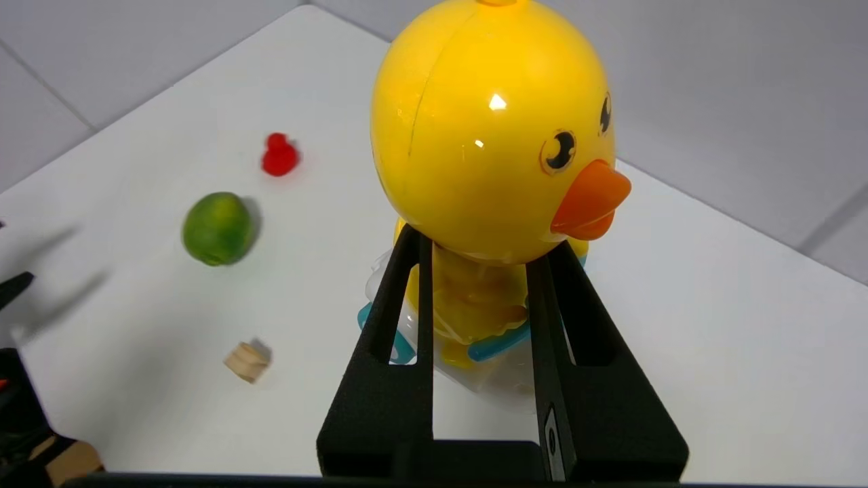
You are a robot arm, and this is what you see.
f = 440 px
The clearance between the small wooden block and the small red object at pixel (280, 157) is 9 inches.
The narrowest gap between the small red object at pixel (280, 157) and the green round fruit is 3 inches.
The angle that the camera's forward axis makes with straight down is 33°.
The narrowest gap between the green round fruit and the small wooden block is 4 inches.
